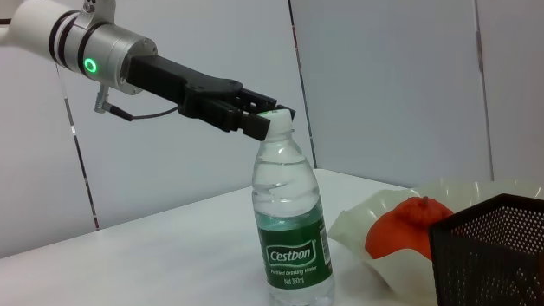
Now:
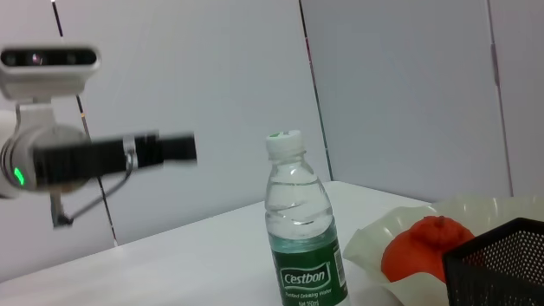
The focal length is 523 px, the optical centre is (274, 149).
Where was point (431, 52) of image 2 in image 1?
[417, 39]
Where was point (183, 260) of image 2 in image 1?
[167, 243]
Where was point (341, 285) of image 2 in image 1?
[326, 263]
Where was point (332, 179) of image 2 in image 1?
[315, 167]
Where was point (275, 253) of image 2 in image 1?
[262, 231]
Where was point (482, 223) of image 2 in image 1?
[463, 205]
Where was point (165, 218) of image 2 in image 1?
[148, 203]
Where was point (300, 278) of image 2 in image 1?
[285, 255]
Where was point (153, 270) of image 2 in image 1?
[137, 253]
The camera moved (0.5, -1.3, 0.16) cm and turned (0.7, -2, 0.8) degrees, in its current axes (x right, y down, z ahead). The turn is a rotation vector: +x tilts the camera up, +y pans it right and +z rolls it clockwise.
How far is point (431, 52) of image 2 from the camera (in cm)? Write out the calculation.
In image 1: (417, 39)
Lens distortion: small
Without the rotation = (417, 39) rotated by (-0.7, 2, -0.8) degrees = (435, 42)
Shift in y = 42 − 52 = -10 px
Pixels from centre = 42 − 149 = -107 px
Depth = (focal length × move down − pixels from centre × move ahead) ÷ shift = (523 × (-1.3) − (-107) × 0.16) ÷ (-10) = (-679.9 − (-17.12)) ÷ (-10) = -662.78 ÷ (-10) = 66.3 cm
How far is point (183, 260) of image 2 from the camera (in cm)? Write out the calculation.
In image 1: (167, 243)
Lens distortion: small
Without the rotation = (167, 243) rotated by (-0.7, 2, -0.8) degrees = (187, 250)
Shift in y = 250 − 260 = -10 px
Pixels from centre = 250 − 149 = 101 px
Depth = (focal length × move down − pixels from centre × move ahead) ÷ shift = (523 × (-1.3) − 101 × 0.16) ÷ (-10) = (-679.9 − 16.16) ÷ (-10) = -696.06 ÷ (-10) = 69.6 cm
